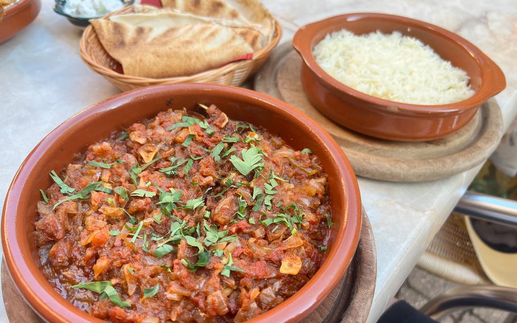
The round wooden trivet at [384, 150] is at a depth of 504 millimeters.
The point at [172, 227] is at a depth of 381 millimeters.
The terracotta bowl of rice at [401, 78] is at a depth of 537 millimeters.
